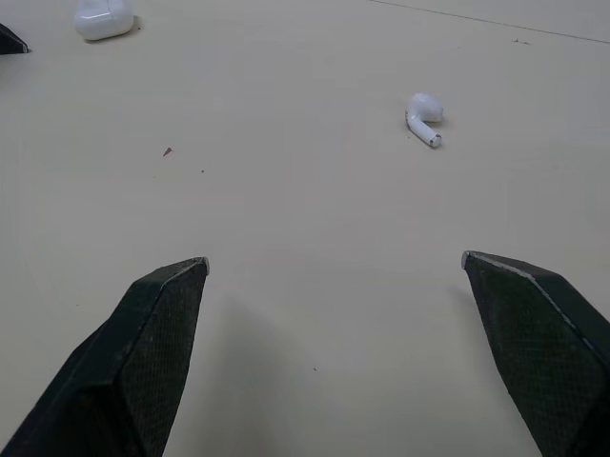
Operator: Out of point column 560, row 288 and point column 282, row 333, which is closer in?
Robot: Point column 560, row 288
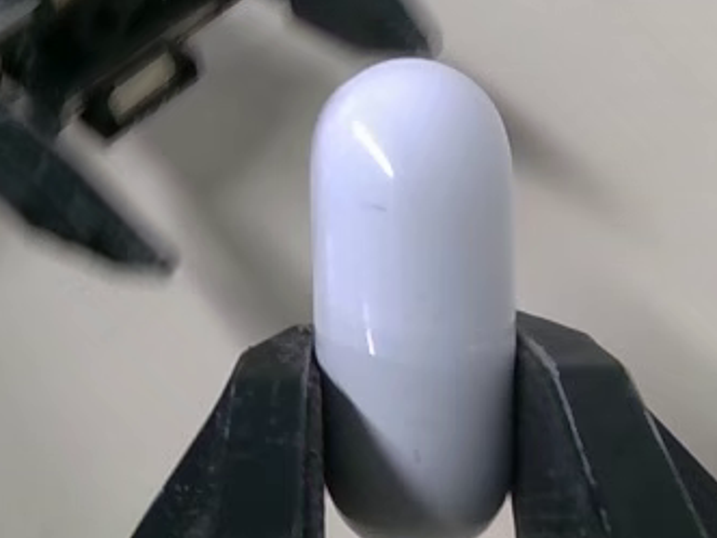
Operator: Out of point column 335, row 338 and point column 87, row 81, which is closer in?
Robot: Point column 335, row 338
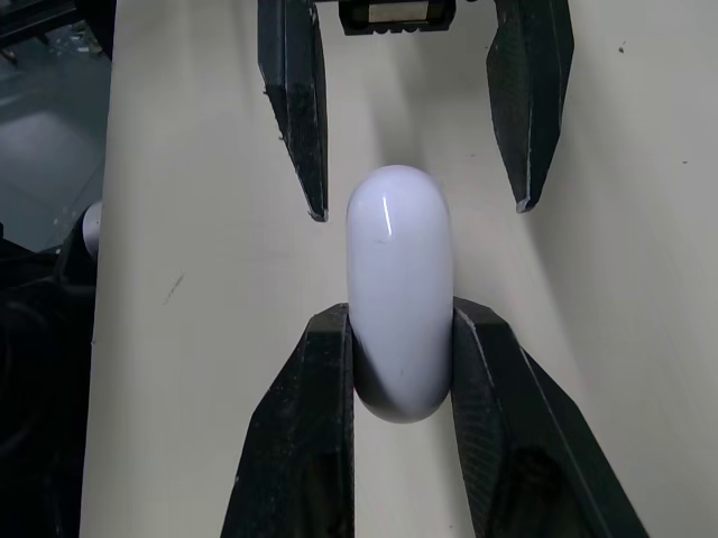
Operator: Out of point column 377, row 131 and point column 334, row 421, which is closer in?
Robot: Point column 334, row 421
